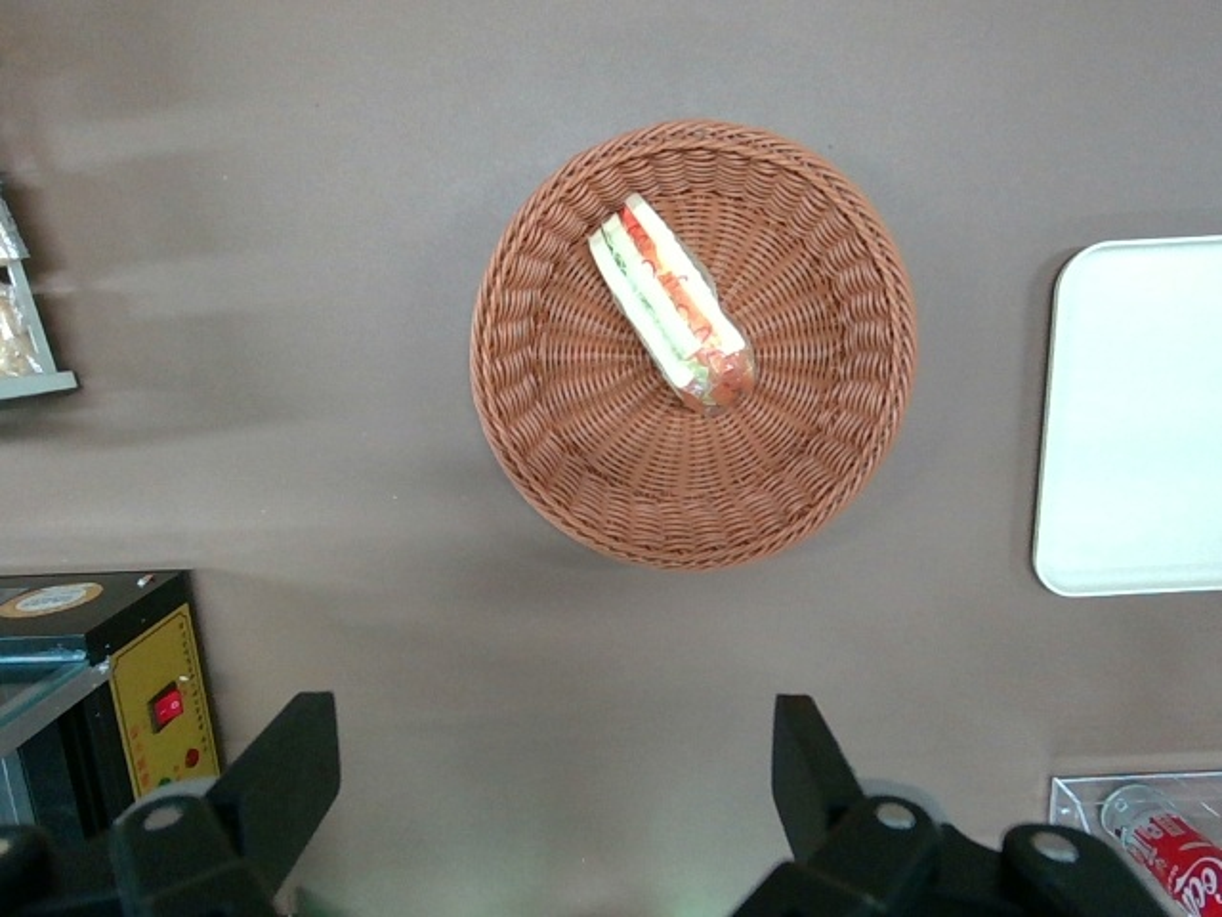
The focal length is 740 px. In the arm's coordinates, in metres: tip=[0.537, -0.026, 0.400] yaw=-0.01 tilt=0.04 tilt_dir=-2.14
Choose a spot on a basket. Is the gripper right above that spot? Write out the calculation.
Basket: at (575, 461)
Spot straight below the gripper: (606, 436)
Error right in the picture ≈ -0.023 m
Error up in the picture ≈ -0.018 m
Picture right, in the arm's axes = (cos(yaw), sin(yaw)) = (cos(-0.01), sin(-0.01)) = (1.000, -0.010)
Picture up, in the arm's axes = (-sin(yaw), cos(yaw)) = (0.010, 1.000)
Move = error right × picture right + error up × picture up = -0.023 × (1.000, -0.010) + (-0.018) × (0.010, 1.000) = (-0.023, -0.018) m
New position = tip + move = (0.537, -0.026) + (-0.023, -0.018) = (0.514, -0.044) m
Length of the move = √((-0.023)² + (-0.018)²) = 0.029 m
Lined up (within 0.02 m)? 0.029 ≥ 0.02, so no
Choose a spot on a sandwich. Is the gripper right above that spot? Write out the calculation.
Sandwich: at (669, 308)
Spot straight below the gripper: (606, 436)
Error right in the picture ≈ 0.040 m
Error up in the picture ≈ 0.089 m
Picture right, in the arm's axes = (cos(yaw), sin(yaw)) = (cos(-0.01), sin(-0.01)) = (1.000, -0.010)
Picture up, in the arm's axes = (-sin(yaw), cos(yaw)) = (0.010, 1.000)
Move = error right × picture right + error up × picture up = 0.040 × (1.000, -0.010) + 0.089 × (0.010, 1.000) = (0.041, 0.089) m
New position = tip + move = (0.537, -0.026) + (0.041, 0.089) = (0.578, 0.063) m
Length of the move = √(0.041² + 0.089²) = 0.098 m
Lined up (within 0.02 m)? 0.098 ≥ 0.02, so no
